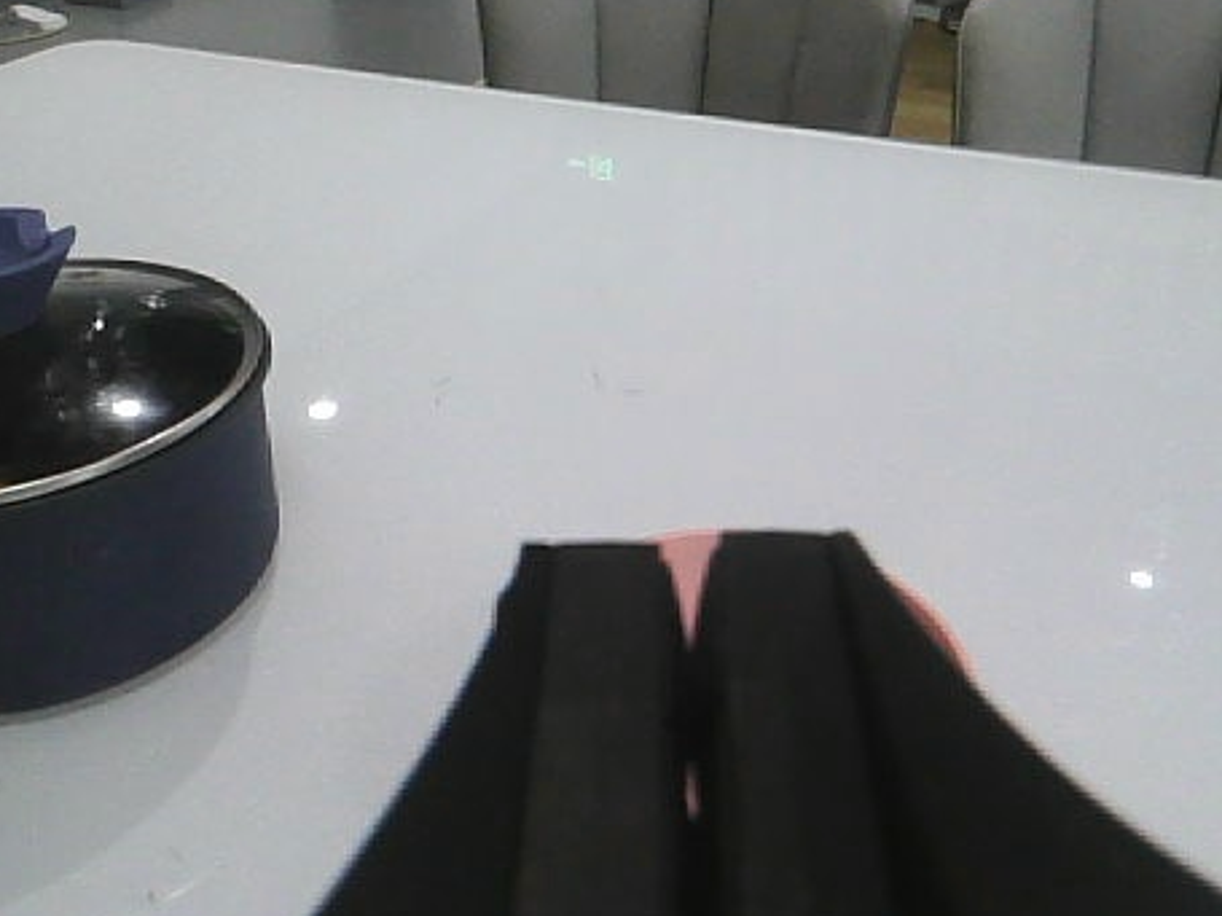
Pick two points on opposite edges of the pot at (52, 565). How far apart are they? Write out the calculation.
True size ≈ 16.2 cm
Edges: (42, 226), (42, 707)
Size in pixels = 707 - 226 = 481 px
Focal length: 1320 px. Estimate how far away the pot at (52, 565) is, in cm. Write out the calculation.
Distance = focal length × true size / size in pixels = 1320 × 16.2 / 481 = 44.5 cm
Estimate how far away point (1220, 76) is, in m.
1.280
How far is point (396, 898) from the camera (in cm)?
7.1
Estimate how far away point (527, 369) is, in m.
0.650
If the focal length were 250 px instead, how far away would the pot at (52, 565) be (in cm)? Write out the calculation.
Distance = focal length × true size / size in pixels = 250 × 16.2 / 481 = 8.4 cm
